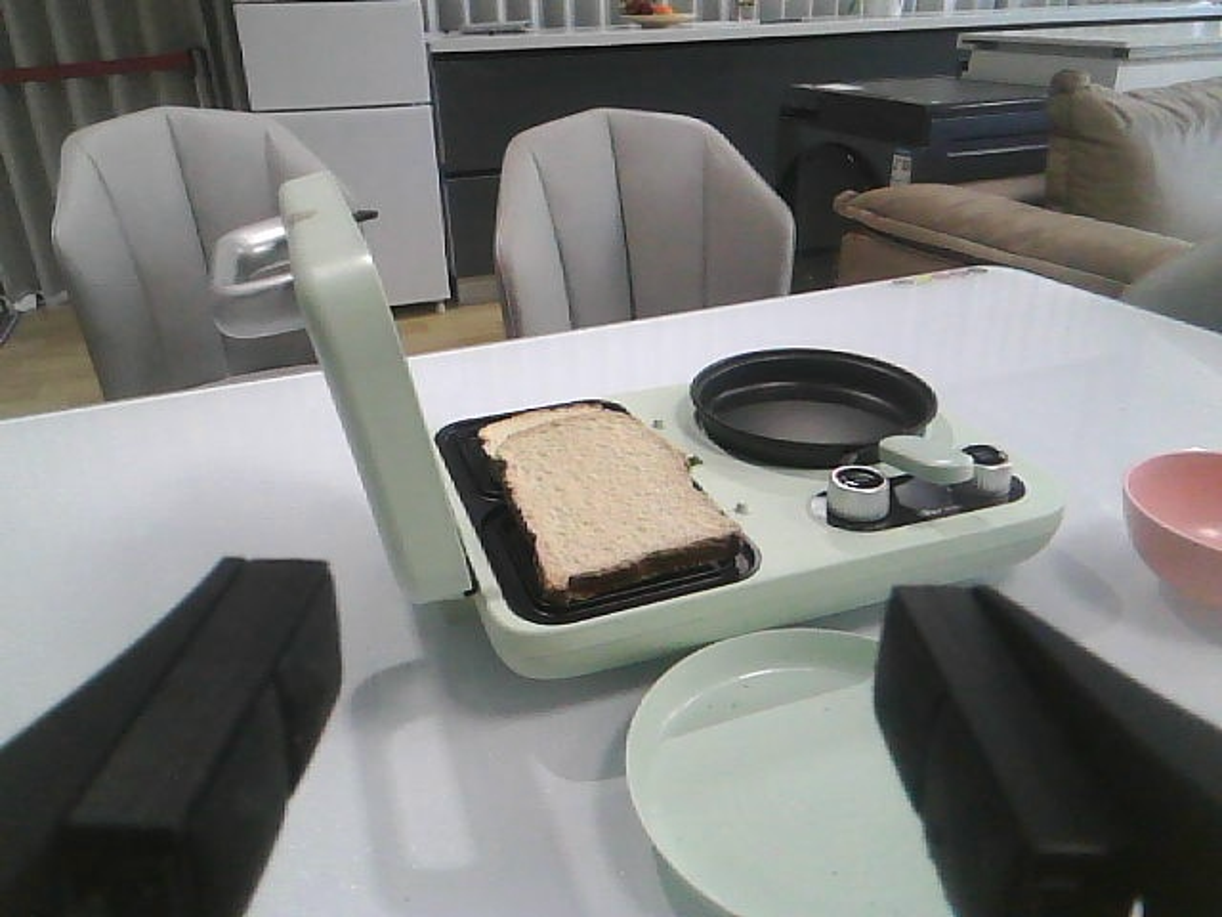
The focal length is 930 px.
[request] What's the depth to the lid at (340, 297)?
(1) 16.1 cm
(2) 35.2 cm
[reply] 2
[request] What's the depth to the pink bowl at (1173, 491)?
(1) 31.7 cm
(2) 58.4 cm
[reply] 2
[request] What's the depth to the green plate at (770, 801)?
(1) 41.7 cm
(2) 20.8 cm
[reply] 1
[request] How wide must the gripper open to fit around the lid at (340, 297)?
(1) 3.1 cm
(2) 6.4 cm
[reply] 1
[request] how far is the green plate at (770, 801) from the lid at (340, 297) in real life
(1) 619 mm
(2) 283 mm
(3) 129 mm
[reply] 2
